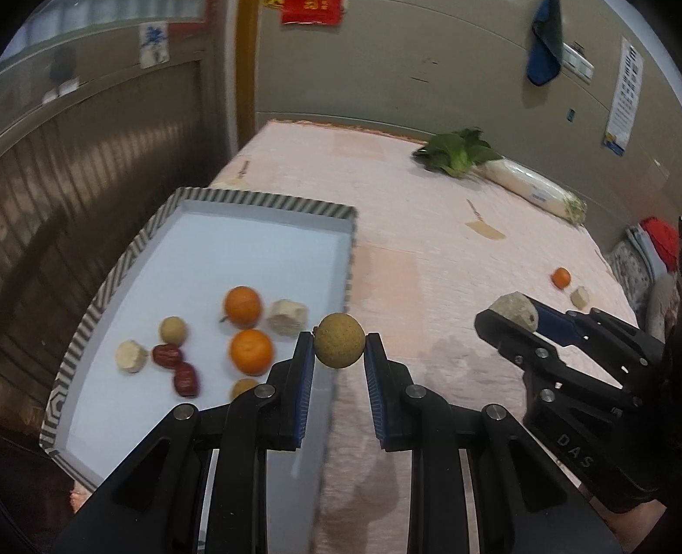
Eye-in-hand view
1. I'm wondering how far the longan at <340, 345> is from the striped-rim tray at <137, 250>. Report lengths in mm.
247 mm
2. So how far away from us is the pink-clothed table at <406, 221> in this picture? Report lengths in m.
0.349 m
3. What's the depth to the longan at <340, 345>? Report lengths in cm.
10.8 cm
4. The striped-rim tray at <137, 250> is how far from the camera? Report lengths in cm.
22.0 cm
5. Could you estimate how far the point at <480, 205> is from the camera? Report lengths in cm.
42.6 cm
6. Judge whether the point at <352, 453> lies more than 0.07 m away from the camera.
yes
